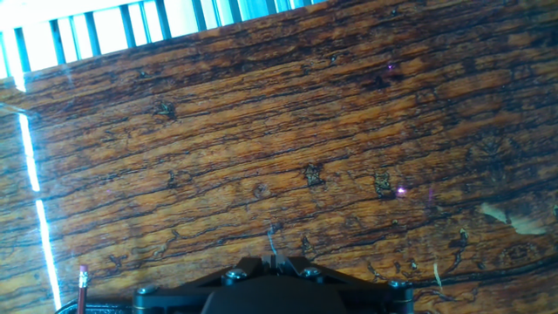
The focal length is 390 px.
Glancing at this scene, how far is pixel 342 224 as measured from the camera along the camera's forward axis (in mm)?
429

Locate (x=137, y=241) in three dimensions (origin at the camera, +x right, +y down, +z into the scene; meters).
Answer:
(-0.157, 0.095, 0.429)

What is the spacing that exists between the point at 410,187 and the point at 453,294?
12.2 centimetres

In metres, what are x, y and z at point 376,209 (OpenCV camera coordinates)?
(0.103, 0.062, 0.430)

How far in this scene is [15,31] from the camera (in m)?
0.437

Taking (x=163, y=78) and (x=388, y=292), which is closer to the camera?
(x=388, y=292)

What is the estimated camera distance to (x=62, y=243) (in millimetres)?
429

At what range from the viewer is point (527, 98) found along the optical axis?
43.3 cm

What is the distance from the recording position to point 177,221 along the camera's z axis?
43.0 cm

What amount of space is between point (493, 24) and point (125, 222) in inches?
18.03

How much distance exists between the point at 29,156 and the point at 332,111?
0.335 m

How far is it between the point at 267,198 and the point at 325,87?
5.43 inches

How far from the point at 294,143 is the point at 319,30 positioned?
12.9 cm

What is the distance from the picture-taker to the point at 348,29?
436mm

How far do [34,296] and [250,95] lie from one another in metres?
0.320

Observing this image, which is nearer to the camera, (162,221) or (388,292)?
(388,292)

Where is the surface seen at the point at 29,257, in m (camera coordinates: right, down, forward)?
(-0.274, 0.113, 0.428)

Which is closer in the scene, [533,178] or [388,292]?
[388,292]

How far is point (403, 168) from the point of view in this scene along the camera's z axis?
1.414 ft

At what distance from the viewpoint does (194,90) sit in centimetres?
43.4

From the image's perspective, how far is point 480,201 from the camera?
1.408ft
